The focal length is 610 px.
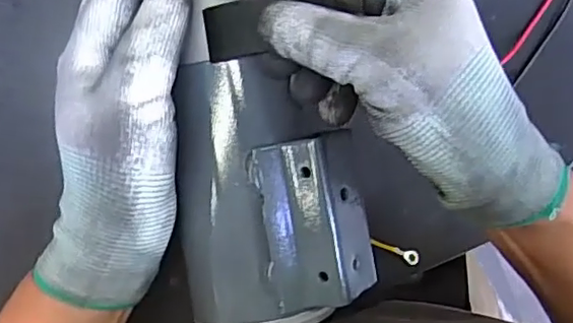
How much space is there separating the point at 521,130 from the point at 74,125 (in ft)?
0.606

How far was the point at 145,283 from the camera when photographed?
29.9 cm

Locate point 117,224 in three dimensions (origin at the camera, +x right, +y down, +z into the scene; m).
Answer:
(-0.072, 0.027, 0.262)

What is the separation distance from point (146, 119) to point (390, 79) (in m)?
0.100

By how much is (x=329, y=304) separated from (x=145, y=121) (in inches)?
4.75

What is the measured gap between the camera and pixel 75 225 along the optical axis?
267mm

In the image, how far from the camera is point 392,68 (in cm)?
23.4

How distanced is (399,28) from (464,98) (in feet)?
0.122

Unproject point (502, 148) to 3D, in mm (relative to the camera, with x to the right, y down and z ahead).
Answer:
(87, -5, 244)

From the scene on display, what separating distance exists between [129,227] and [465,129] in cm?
14.6

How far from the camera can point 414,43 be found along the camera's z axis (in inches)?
9.24

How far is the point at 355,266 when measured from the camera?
0.298m

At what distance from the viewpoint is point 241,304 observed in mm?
304

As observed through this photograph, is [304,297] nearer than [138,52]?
No

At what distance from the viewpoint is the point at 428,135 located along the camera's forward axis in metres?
0.243

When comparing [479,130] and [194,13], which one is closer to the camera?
[479,130]

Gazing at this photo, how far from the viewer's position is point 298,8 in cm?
25.8

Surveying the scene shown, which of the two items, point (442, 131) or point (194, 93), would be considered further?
point (194, 93)

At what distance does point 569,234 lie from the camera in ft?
0.870

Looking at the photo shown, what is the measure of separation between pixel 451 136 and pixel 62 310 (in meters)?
0.185

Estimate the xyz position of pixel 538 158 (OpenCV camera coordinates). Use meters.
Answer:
(0.106, -0.001, 0.255)
